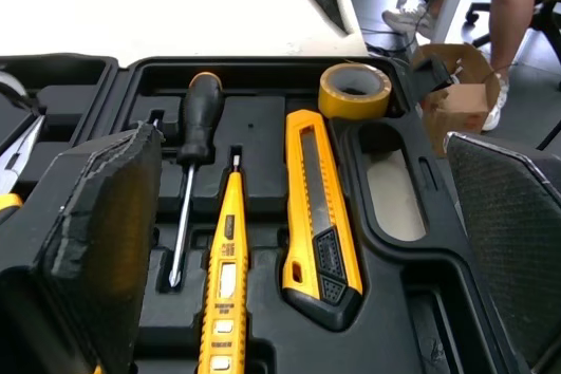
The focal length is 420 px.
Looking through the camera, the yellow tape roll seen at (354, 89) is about 266 mm away.
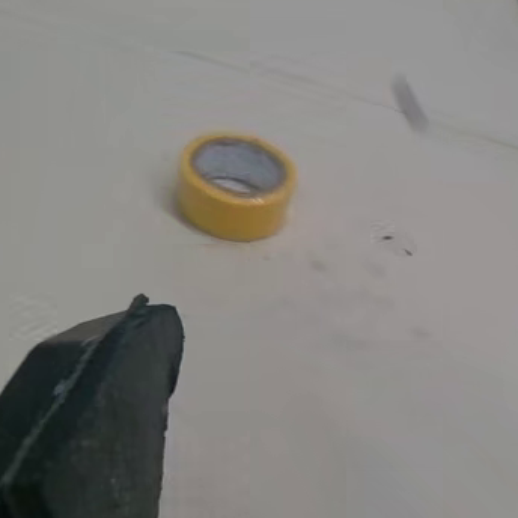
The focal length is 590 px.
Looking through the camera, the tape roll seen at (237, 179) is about 243 mm away.
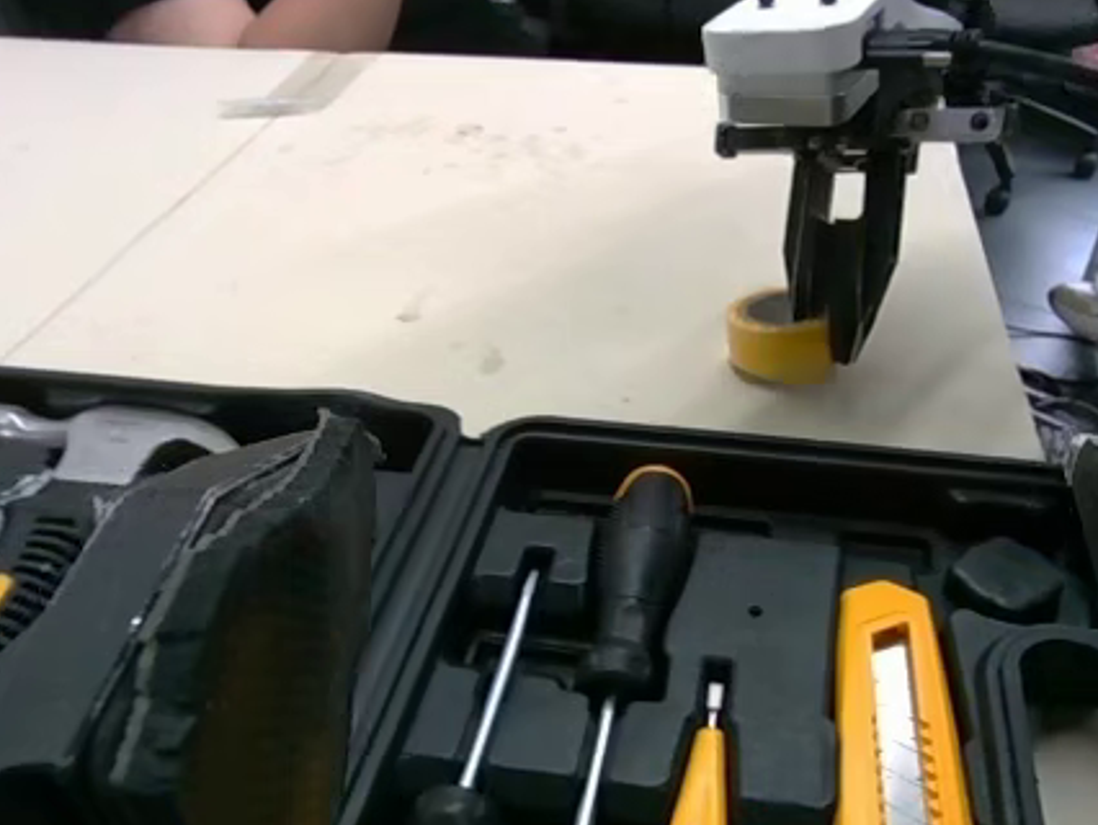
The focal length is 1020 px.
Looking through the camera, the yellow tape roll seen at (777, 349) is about 386 mm away.
